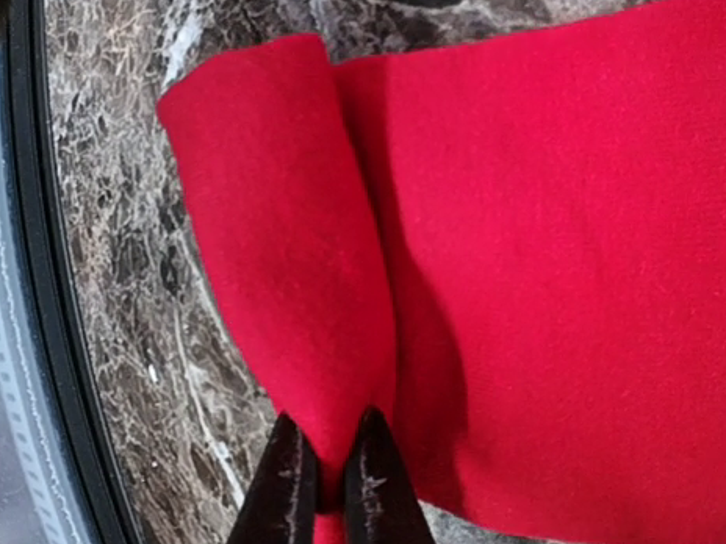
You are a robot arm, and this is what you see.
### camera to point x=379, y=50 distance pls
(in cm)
8.8

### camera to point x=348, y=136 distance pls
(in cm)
8.5

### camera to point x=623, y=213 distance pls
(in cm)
6.3

